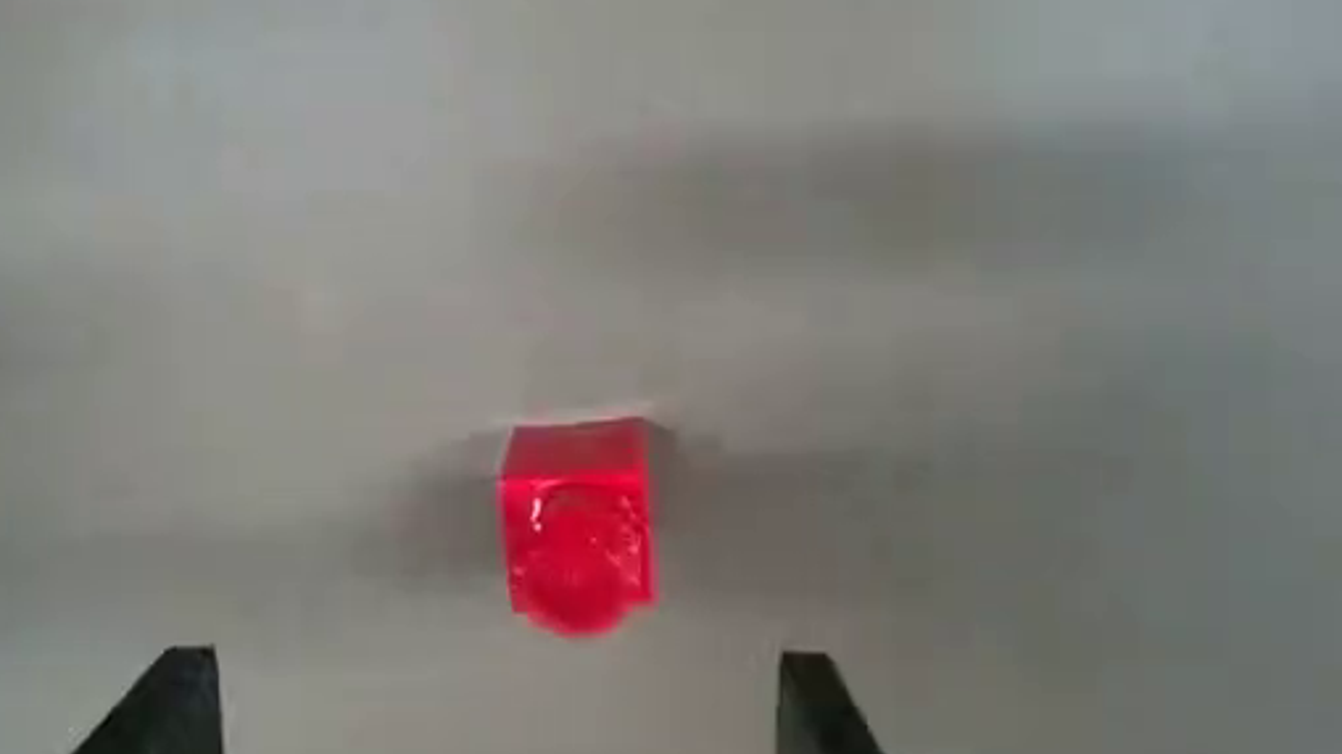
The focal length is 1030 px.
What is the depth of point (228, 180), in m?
0.24
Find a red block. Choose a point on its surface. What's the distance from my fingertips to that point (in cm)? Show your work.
Where the fingertips would meet: pixel (504, 673), depth ≈ 15.6 cm
Red block: pixel (576, 525), depth ≈ 21.2 cm
Forward = object depth − fingertip depth = 21.2 − 15.6 = 5.6 cm
Right of the fingertips ≈ 1.2 cm
Down from the fingertips ≈ -1.2 cm
Total distance = √(forward² + right² + down²) = √(5.6² + 1.2² + (-1.2)²) = 5.9 cm
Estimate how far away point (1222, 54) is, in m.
0.22
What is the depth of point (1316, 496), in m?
0.24
